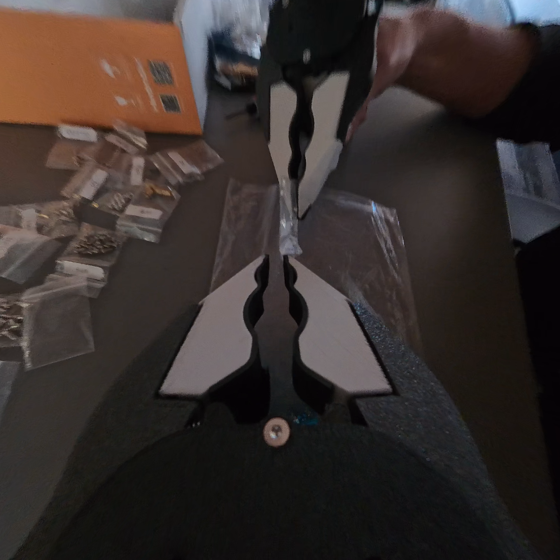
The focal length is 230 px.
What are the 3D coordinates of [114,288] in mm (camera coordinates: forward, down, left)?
(183, 6, 129)

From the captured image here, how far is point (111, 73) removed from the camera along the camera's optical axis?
0.199 meters

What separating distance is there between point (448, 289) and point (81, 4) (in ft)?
1.410

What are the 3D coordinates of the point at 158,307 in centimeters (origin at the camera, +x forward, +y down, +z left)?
(18.1, 2.2, 9.4)

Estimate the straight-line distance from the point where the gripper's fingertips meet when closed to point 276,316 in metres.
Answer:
0.057

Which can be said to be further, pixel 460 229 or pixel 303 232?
pixel 460 229

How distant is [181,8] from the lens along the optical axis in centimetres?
18.8

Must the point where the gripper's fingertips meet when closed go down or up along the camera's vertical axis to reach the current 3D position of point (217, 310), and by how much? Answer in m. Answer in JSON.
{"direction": "down", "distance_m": 0.026}

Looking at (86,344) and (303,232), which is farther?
(303,232)

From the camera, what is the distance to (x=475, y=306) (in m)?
0.212

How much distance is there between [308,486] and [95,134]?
322 millimetres

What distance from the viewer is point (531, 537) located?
0.153 meters

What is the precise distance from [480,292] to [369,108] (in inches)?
10.20

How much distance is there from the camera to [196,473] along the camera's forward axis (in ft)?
0.149

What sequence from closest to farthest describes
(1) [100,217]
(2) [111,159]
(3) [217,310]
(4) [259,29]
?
1. (3) [217,310]
2. (1) [100,217]
3. (2) [111,159]
4. (4) [259,29]

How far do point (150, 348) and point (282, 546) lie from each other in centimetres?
6.0

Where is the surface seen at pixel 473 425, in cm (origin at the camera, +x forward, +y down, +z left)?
(17.4, 10.8, -14.3)

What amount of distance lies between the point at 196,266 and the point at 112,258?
0.067 meters

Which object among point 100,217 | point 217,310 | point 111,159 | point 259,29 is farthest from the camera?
point 259,29

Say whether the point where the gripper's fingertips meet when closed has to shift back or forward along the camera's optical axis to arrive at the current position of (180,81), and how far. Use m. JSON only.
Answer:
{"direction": "forward", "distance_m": 0.053}

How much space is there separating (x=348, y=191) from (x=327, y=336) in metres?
0.208

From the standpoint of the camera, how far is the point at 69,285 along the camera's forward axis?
0.581 feet

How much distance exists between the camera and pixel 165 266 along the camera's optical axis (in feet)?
0.638

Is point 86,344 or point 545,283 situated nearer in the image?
point 86,344

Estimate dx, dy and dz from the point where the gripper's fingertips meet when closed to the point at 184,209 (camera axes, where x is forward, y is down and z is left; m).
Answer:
(0.065, -0.051, 0.089)

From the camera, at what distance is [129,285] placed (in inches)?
7.30

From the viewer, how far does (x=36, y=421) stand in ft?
0.482
